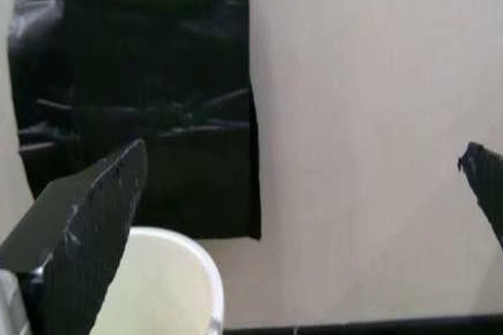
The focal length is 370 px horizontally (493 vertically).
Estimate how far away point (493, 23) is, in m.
0.498
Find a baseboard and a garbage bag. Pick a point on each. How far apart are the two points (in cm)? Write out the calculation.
Baseboard: pixel (495, 332), depth ≈ 61.2 cm
Garbage bag: pixel (128, 41), depth ≈ 44.3 cm
Offset in the image plane ≈ 63.5 cm
Depth offset = 61.2 - 44.3 = 16.9 cm
Straight-line distance = sqrt(offset in the image plane^2 + depth offset^2) = sqrt(63.5^2 + 16.9^2) = 65.7 cm
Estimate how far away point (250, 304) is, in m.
0.615
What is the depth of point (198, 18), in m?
0.443
